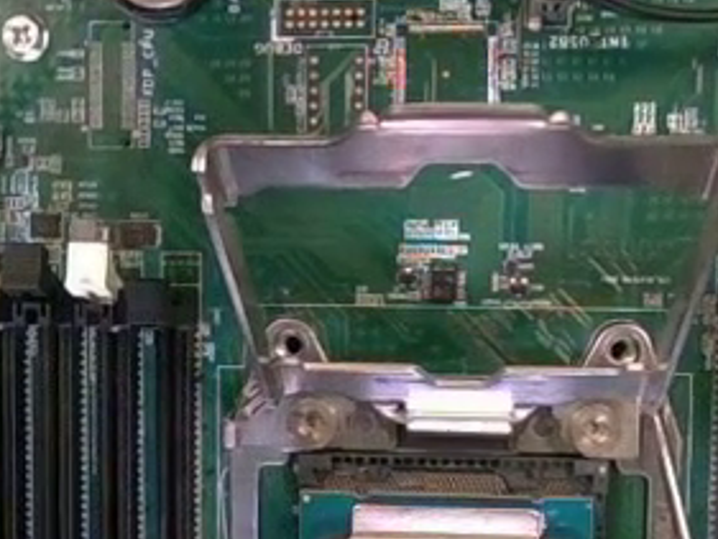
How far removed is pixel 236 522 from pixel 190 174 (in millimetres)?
60

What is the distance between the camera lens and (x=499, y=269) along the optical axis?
170 millimetres

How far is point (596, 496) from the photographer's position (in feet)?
0.530

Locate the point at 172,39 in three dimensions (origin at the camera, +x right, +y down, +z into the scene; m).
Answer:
(-0.032, -0.039, 0.175)

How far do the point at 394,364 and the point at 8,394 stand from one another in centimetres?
6.6

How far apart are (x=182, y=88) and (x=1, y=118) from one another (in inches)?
1.29

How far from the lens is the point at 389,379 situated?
160mm

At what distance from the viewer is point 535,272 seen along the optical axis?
0.169m

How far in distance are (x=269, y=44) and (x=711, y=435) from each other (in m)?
0.099

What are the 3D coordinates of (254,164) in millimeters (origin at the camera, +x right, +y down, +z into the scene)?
(-12, -12, 118)

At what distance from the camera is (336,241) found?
172 mm

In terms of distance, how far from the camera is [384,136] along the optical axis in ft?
0.364

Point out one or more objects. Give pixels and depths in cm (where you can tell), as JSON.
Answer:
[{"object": "dark metal-framed socket", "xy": [440, 468], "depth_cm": 16.4}, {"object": "green motherboard", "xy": [190, 134]}]

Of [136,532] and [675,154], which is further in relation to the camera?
[136,532]

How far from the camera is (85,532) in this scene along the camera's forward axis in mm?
174

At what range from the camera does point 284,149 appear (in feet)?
0.376
